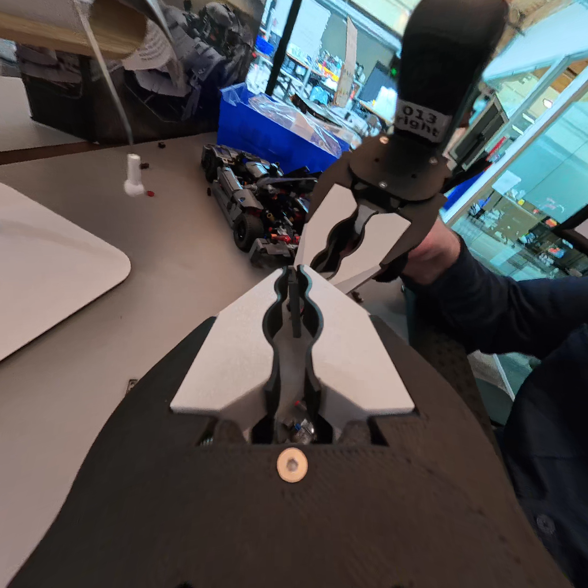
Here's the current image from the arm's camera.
What distance is the table near <95, 350> from the camera at in cm? A rough figure will do. Number only.
Answer:
18
I need to know if pixel <66, 171> is closer than 10 centimeters to the camera.
Answer:
No
How do the car model near <254, 204> and pixel <212, 455> compare, which is closer to the camera?
Answer:
pixel <212, 455>
Give the 3D distance separating the table near <95, 350> and the car model near <254, 204>. Answer in cm. A rough figure will do. Number only.
Answer:
23
How far into the scene is pixel <125, 141>, counting from the camera in cm? A rough figure will do. Number only.
Answer:
37
Estimate how far from the lens pixel <535, 100> is. Answer in cm. A rough figure will do. Number only.
Answer:
360
Tell which is farther away: pixel <313, 548> or pixel <571, 186>.
Answer:
pixel <571, 186>
